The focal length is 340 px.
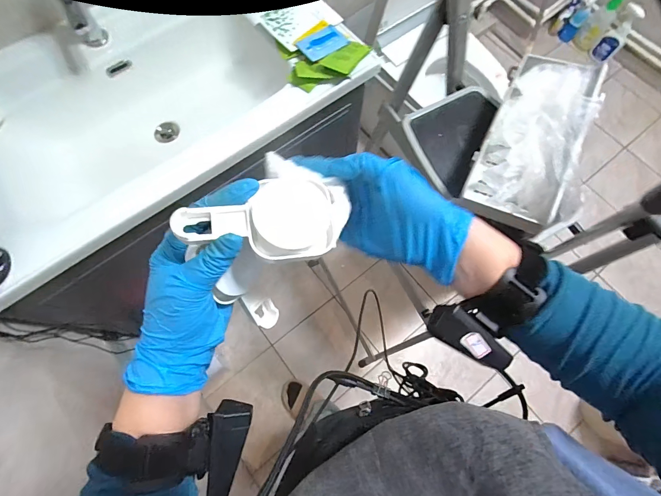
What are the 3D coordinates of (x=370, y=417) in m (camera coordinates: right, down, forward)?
(0.044, 0.187, 0.375)

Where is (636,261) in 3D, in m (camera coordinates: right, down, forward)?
(1.181, 0.051, 1.310)

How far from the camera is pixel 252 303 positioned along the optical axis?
1.024 ft

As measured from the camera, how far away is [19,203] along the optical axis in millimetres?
684

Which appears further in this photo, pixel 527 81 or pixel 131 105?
pixel 131 105

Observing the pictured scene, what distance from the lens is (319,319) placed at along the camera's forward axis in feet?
4.441

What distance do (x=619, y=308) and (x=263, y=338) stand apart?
3.977ft

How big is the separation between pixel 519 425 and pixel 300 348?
1.120 m

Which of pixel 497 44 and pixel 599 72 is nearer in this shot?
pixel 599 72

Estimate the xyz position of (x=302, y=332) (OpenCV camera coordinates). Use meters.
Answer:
(-0.110, 0.334, 1.342)

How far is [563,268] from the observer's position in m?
0.272

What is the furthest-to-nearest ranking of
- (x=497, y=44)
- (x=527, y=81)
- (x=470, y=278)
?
(x=497, y=44) > (x=527, y=81) > (x=470, y=278)

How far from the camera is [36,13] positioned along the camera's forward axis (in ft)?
2.310

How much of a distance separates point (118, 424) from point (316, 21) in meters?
0.799

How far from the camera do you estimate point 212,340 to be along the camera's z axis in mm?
274

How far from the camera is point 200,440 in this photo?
0.272 metres

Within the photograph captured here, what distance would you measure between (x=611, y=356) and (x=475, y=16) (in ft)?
6.237

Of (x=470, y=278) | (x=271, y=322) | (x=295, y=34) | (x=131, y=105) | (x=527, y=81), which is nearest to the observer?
(x=470, y=278)

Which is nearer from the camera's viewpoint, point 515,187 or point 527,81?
point 515,187

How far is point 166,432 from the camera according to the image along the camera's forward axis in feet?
0.827

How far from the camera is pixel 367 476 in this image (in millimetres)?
272

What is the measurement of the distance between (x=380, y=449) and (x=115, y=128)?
2.892 feet

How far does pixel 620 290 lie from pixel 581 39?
1.137 meters
